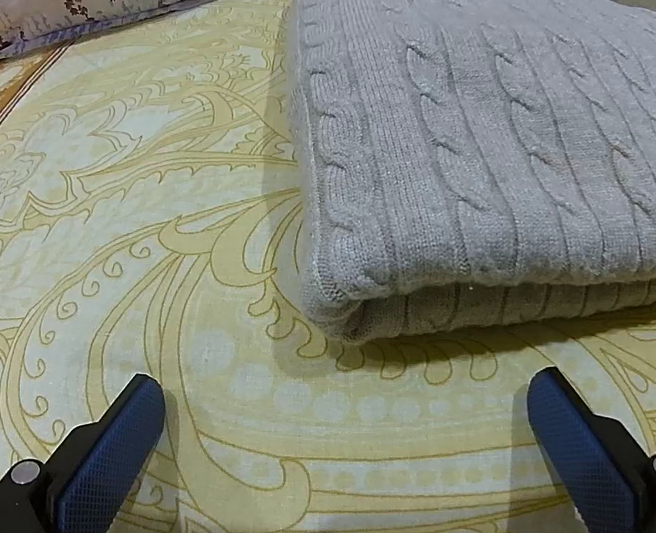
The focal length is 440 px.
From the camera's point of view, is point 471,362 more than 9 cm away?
yes
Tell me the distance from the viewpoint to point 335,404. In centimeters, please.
I'd estimate 11.1 cm.
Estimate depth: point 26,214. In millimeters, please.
Somewhere near 160 mm.
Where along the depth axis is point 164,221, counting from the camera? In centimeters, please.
It's about 15.3 cm away.
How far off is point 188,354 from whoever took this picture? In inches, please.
It's roughly 4.8 in from the lens.
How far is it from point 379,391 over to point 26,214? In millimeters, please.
Roughly 165 mm.
